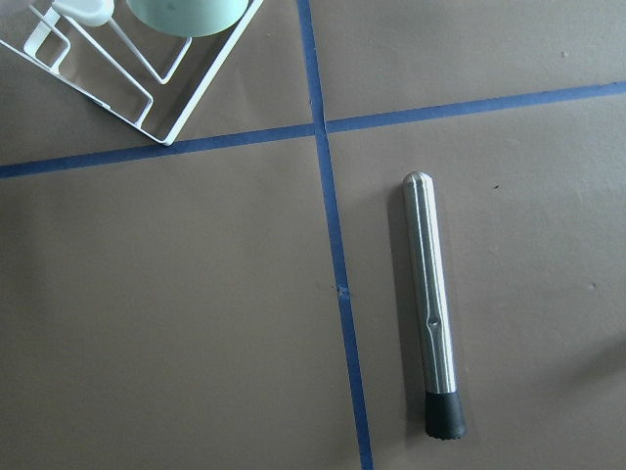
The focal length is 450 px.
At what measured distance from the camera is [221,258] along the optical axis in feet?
1.203

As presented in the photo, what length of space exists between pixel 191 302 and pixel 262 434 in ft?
0.400

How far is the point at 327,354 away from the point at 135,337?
0.155 meters

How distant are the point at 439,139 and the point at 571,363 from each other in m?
0.215

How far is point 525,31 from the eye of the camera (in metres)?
0.370

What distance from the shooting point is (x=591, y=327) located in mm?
375

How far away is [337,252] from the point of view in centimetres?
36.9

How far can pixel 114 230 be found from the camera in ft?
1.193

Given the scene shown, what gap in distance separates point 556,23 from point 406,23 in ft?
0.405

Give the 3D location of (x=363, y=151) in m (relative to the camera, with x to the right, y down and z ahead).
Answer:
(0.040, -0.070, 0.368)

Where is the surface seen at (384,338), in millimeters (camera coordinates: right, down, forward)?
(58, 82, 371)

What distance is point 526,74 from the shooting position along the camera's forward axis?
14.58 inches

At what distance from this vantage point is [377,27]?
0.366m

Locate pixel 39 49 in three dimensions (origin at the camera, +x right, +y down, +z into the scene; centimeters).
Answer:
(-21.6, -14.8, 35.6)

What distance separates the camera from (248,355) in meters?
0.368

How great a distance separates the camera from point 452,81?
0.369m

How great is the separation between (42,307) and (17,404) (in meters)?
0.081

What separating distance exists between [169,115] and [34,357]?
22.2cm
